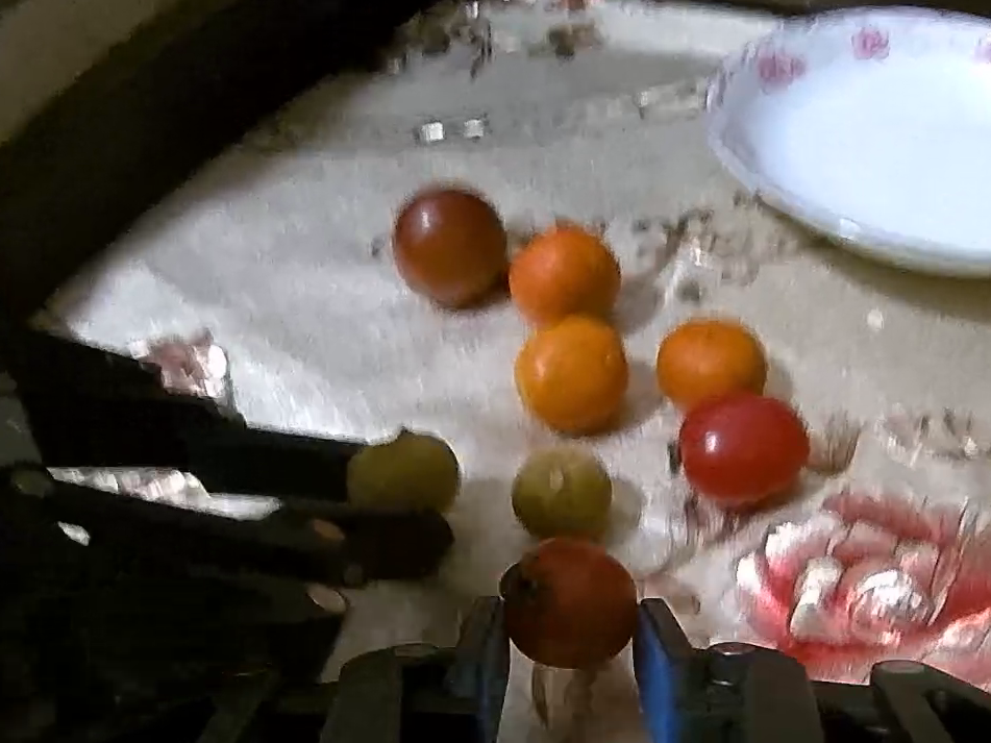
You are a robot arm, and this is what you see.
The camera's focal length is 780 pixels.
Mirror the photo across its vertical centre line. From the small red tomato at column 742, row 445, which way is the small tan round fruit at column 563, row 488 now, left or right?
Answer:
right
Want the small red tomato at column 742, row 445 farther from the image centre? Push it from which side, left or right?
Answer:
left
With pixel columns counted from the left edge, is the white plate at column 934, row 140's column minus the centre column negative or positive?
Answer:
positive
